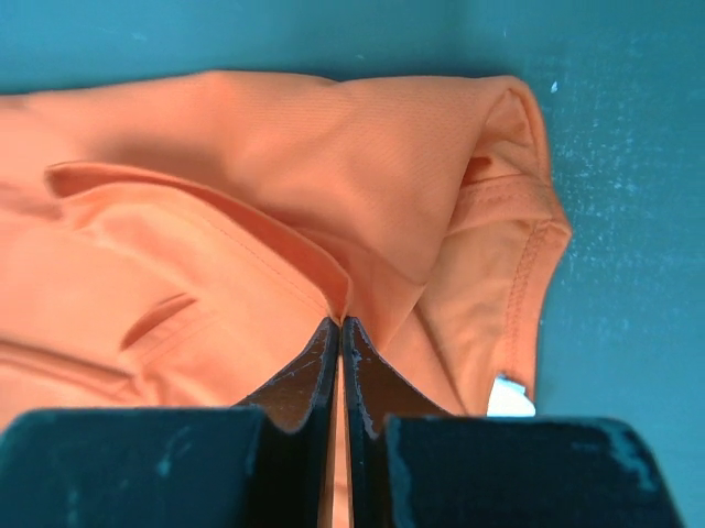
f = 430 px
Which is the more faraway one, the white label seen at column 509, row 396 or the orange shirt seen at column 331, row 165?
white label
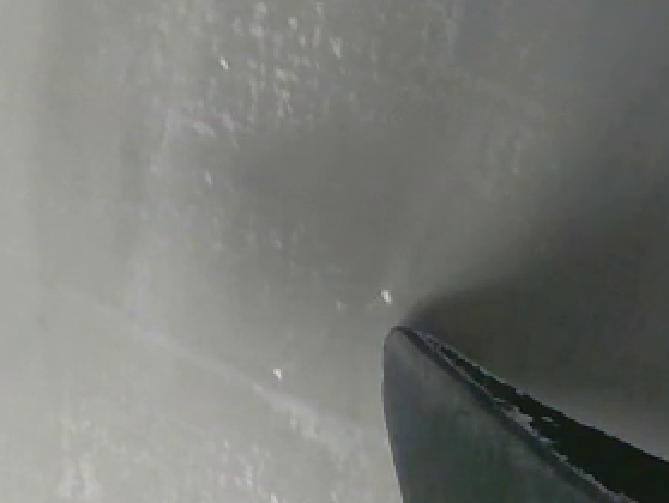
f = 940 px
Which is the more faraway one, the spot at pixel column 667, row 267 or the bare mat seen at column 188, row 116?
bare mat seen at column 188, row 116
